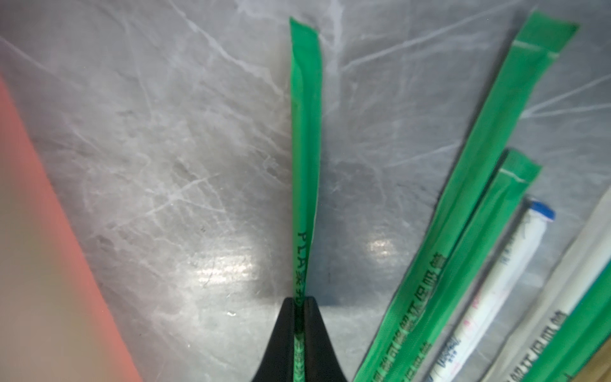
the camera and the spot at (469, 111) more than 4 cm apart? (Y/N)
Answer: Y
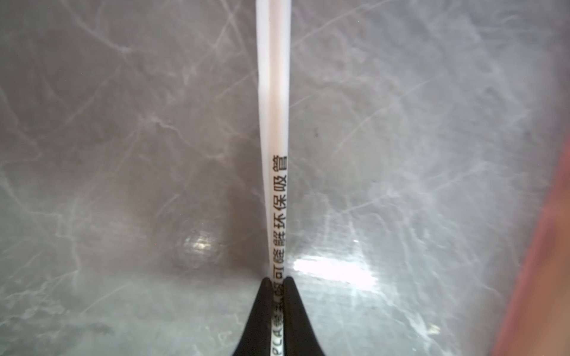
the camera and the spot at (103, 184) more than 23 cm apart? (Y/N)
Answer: N
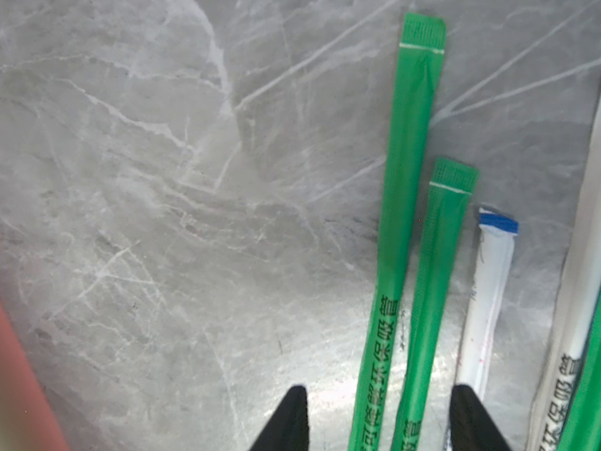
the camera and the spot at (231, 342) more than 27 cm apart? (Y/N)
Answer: N
